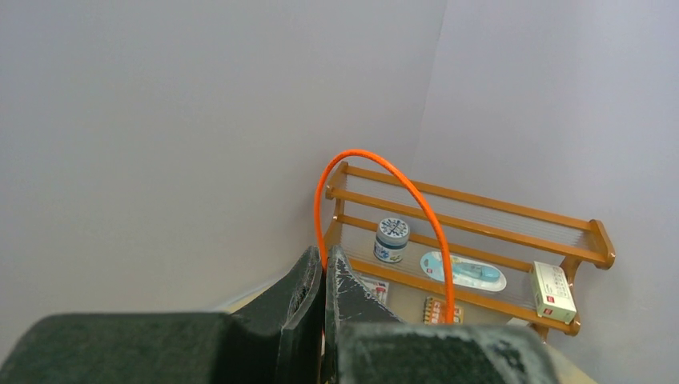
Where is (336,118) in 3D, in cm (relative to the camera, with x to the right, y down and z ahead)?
(-1.6, -15.1, 68.3)

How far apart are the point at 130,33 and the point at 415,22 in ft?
1.665

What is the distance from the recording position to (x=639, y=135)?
1.835 ft

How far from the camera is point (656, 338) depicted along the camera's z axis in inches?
24.79

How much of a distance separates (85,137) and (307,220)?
1.494 ft

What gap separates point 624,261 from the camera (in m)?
0.632

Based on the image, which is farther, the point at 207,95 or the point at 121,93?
the point at 207,95

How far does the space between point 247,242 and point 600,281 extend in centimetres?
71.6

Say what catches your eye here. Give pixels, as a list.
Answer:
- orange cable (376, 160)

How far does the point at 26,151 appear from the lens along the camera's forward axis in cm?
40.5

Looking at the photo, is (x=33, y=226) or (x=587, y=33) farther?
(x=587, y=33)

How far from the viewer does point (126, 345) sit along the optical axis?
0.031 metres

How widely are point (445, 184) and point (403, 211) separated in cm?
32.9

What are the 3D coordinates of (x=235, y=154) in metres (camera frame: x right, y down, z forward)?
(-0.185, -0.068, 0.581)

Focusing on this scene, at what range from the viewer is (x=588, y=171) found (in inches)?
24.92

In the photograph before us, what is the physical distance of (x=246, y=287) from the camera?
783 mm

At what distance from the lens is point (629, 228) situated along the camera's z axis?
0.610m

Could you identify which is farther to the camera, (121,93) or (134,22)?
(121,93)
